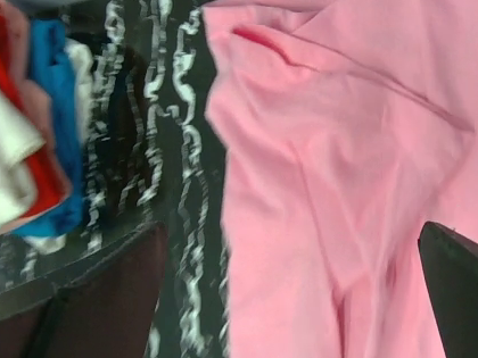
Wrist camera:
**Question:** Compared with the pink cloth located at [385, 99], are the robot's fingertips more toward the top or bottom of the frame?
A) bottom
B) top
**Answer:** A)

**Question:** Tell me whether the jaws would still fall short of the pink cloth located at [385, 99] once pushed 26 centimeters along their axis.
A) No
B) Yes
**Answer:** A)

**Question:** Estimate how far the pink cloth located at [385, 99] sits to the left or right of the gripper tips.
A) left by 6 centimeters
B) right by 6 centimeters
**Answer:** B)

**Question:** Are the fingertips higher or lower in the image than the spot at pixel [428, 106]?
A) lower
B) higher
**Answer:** A)

